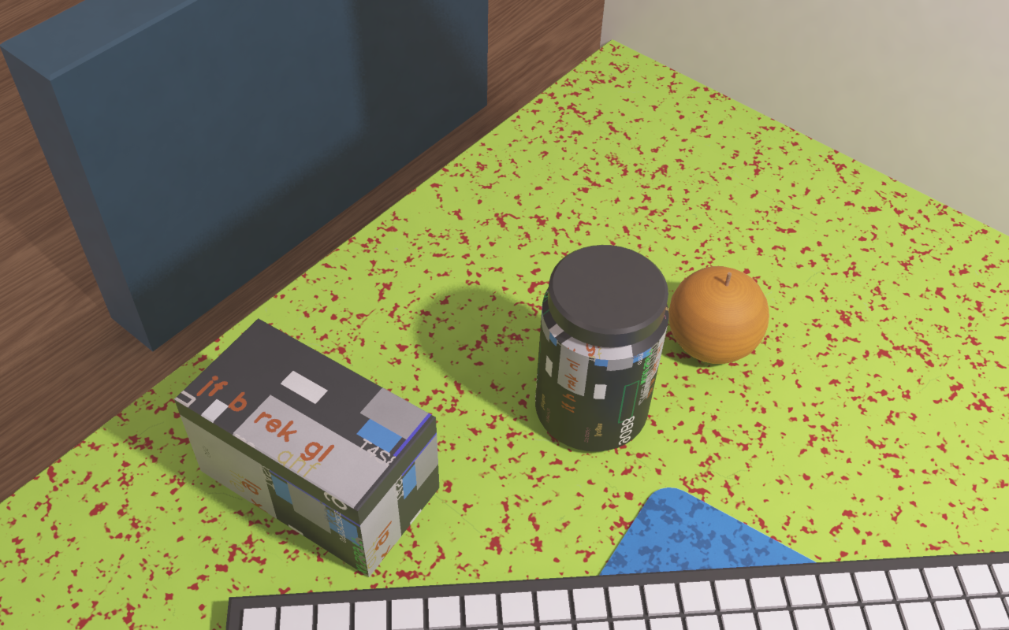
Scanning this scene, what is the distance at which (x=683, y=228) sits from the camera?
76.1cm

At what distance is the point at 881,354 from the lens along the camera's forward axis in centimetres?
69.2

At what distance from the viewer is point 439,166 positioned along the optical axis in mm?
1858

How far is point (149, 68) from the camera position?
4.269 feet

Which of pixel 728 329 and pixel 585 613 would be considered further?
pixel 728 329

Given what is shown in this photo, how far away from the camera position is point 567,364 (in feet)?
1.896

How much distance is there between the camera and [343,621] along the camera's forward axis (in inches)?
21.56

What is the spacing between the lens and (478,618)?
1.805ft

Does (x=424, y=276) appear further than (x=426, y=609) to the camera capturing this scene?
Yes

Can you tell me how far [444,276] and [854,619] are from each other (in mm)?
337

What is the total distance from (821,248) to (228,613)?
1.520ft

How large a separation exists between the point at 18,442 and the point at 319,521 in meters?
1.080

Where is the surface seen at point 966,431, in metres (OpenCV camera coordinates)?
(0.283, 0.071, 0.655)

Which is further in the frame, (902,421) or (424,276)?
(424,276)

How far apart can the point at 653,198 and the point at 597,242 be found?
0.208ft

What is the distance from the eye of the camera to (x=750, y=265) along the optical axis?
0.740 meters

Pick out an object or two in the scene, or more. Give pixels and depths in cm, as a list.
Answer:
- jar (600, 346): 56.3 cm

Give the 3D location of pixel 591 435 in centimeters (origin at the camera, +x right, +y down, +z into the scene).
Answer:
(5.1, 7.0, 62.0)
